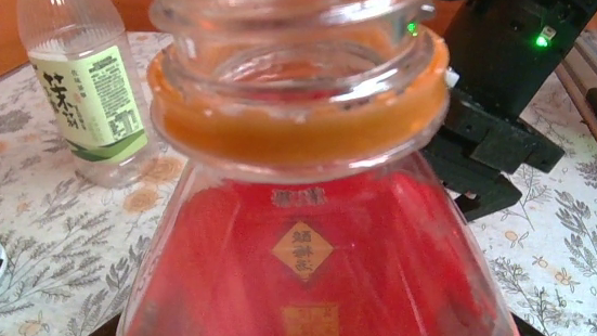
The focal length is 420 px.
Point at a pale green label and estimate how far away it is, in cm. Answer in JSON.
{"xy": [87, 89], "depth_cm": 30.2}
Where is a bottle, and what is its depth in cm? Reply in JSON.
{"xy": [73, 37], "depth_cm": 28.9}
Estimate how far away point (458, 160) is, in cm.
19.6
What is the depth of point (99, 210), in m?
0.337
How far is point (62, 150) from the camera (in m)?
0.414
